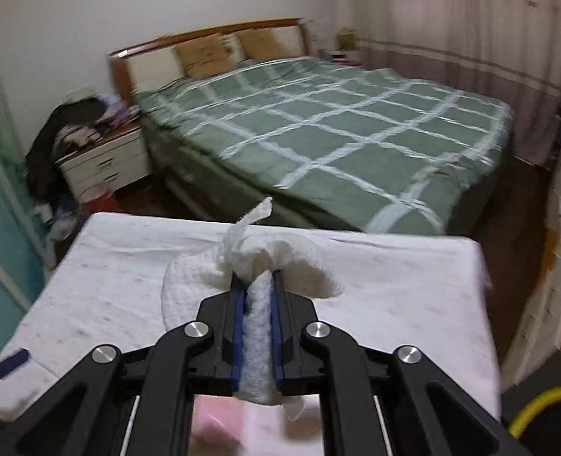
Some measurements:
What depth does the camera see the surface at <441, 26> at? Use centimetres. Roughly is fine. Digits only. 196
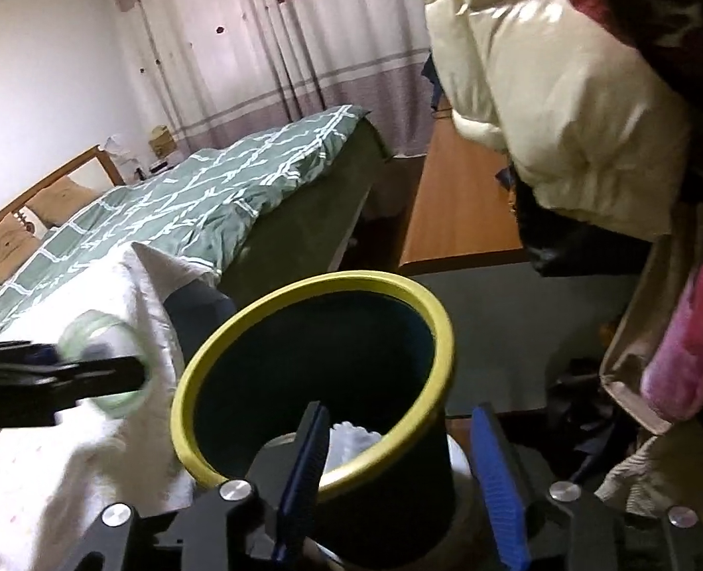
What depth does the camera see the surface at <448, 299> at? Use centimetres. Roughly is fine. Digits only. 62
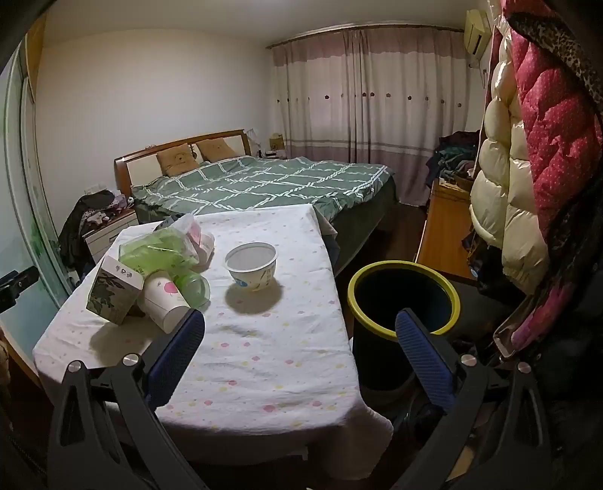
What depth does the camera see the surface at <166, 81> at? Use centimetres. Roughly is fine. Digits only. 188
